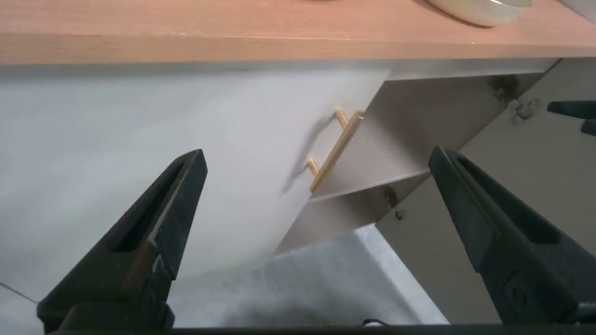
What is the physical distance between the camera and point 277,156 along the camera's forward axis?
13.30 inches

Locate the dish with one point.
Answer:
(484, 9)

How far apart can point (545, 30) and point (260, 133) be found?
361 millimetres

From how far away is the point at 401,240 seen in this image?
865 mm

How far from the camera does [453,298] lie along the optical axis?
794 millimetres

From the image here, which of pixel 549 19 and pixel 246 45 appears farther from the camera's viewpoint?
pixel 549 19

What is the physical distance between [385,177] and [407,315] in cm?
55.6

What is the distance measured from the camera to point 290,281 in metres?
0.886

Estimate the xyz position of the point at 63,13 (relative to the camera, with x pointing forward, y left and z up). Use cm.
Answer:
(11.2, 8.7, 5.8)

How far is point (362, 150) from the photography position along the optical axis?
0.689m

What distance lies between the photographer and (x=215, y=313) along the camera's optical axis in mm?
779

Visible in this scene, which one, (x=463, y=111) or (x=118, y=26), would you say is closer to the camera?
(x=118, y=26)

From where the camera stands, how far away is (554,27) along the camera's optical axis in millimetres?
382

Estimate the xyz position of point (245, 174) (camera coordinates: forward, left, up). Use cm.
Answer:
(33.6, 5.8, -0.5)

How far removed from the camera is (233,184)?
34.3 centimetres

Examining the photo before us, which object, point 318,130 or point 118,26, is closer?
point 118,26

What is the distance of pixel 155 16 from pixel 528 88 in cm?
61.7

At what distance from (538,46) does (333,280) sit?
0.789 metres
